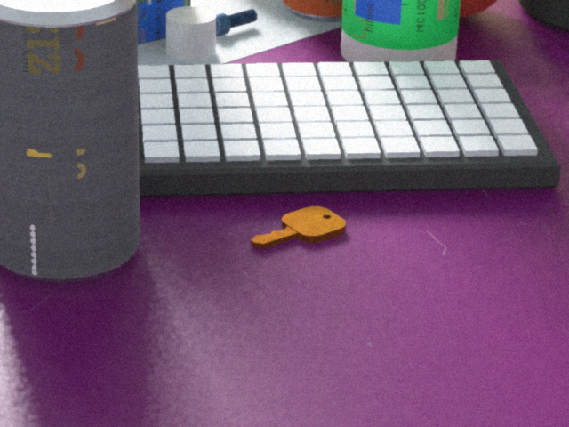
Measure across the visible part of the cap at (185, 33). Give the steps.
Actual size ≈ 2.7 cm
Opposite edges: (166, 33), (215, 33)
Size in pixels = 215 - 166 = 49 px
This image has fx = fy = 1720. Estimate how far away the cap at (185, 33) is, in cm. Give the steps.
Depth = focal length * actual size / size in pixels = 1720 * 2.7 / 49 = 94.8 cm
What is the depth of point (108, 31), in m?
0.69
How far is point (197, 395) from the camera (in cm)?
65.7
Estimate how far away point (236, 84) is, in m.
0.88
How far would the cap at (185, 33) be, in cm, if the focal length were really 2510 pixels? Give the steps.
Depth = focal length * actual size / size in pixels = 2510 * 2.7 / 49 = 138.3 cm
